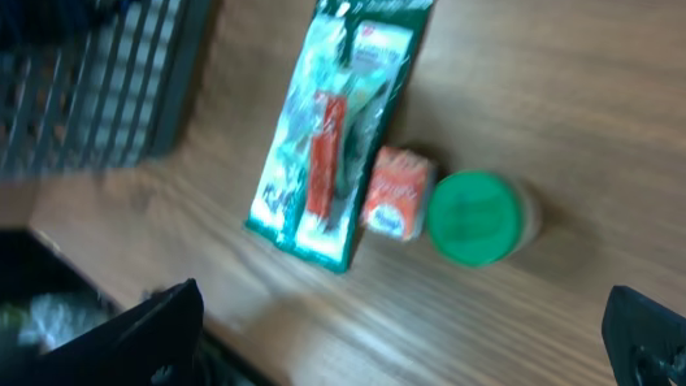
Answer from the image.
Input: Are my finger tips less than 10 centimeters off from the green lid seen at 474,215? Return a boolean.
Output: False
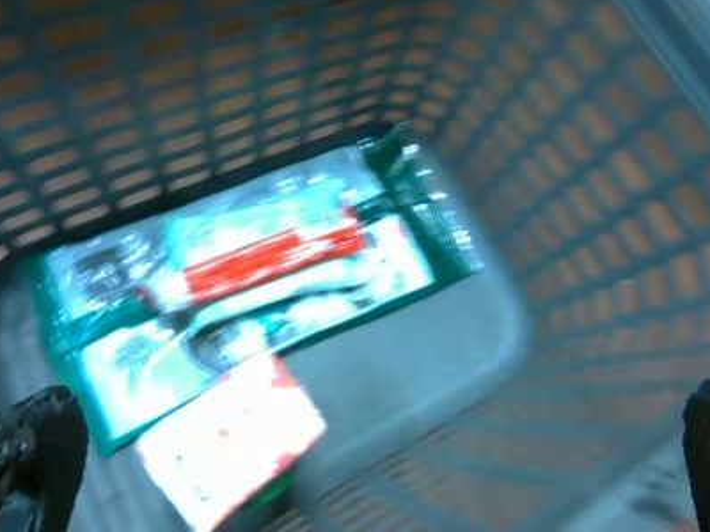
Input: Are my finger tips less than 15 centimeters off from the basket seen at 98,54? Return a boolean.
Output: False
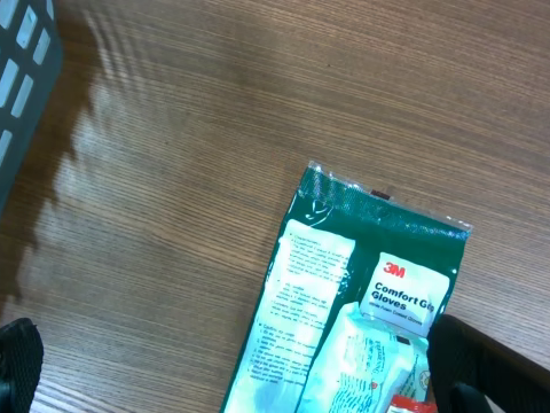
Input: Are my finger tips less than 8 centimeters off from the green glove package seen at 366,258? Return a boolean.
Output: False
